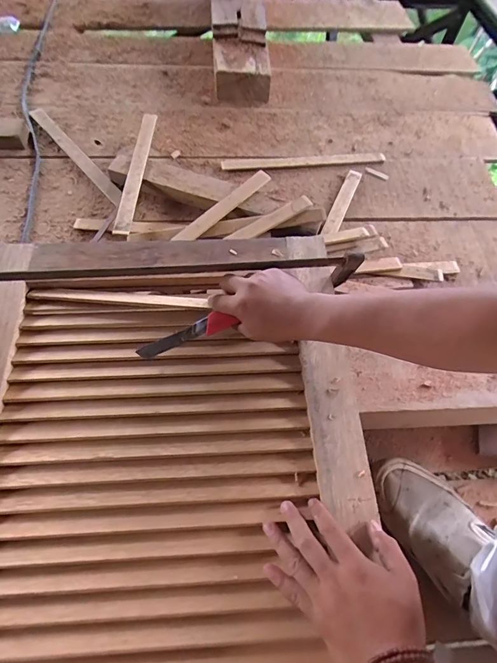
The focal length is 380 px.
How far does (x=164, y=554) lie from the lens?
401 mm

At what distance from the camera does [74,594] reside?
1.250 feet

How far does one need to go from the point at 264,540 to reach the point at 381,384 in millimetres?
254

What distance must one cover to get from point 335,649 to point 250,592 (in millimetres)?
92

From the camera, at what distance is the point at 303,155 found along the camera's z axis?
35.63 inches

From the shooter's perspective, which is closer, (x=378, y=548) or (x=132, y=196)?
(x=378, y=548)

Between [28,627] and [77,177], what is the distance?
793mm

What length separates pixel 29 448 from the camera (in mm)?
445

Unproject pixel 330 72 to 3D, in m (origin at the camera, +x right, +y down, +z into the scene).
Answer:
(0.241, -0.755, 1.100)

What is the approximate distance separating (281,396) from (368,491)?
147 millimetres

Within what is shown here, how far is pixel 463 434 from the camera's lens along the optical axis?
585mm

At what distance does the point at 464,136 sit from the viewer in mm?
962

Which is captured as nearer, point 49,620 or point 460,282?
point 49,620

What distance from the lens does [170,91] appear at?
1.015 metres

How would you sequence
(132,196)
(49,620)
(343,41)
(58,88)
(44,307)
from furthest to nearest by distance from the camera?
1. (343,41)
2. (58,88)
3. (132,196)
4. (44,307)
5. (49,620)

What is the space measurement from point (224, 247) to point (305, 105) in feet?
2.224

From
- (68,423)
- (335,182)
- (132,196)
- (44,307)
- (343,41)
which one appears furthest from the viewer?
(343,41)

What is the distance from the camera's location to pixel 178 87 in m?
1.022

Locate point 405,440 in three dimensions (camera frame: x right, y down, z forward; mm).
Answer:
(247, 172, 593)

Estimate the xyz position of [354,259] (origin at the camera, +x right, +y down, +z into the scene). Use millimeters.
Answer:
(134, -90, 473)

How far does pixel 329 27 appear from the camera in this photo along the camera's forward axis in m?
1.319

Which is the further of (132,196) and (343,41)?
(343,41)

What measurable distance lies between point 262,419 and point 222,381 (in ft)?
0.232
